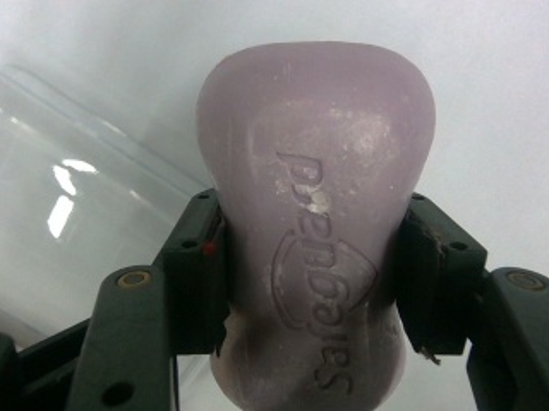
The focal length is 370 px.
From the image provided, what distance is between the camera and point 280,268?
0.074 m

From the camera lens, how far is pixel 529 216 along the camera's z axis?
5.68 inches

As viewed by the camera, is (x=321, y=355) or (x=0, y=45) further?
(x=0, y=45)

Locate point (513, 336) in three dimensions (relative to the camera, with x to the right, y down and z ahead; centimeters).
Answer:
(3.7, 2.0, 5.7)

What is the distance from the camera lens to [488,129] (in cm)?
13.6

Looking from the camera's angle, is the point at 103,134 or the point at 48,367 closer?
the point at 48,367

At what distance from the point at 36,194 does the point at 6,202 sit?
0.013m

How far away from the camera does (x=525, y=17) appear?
0.417ft

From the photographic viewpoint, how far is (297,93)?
68mm

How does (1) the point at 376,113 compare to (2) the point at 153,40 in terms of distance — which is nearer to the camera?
(1) the point at 376,113

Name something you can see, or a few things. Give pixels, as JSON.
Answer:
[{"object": "clear plastic lid", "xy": [19, 213]}]

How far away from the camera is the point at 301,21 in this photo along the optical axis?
0.128 metres

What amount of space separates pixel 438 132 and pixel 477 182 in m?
0.025

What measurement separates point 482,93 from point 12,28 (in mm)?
169

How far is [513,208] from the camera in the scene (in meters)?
0.143

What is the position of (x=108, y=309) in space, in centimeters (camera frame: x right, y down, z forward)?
(-2.7, 1.7, 6.1)

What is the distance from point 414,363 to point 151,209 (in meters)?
0.129

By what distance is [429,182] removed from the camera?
14.2cm
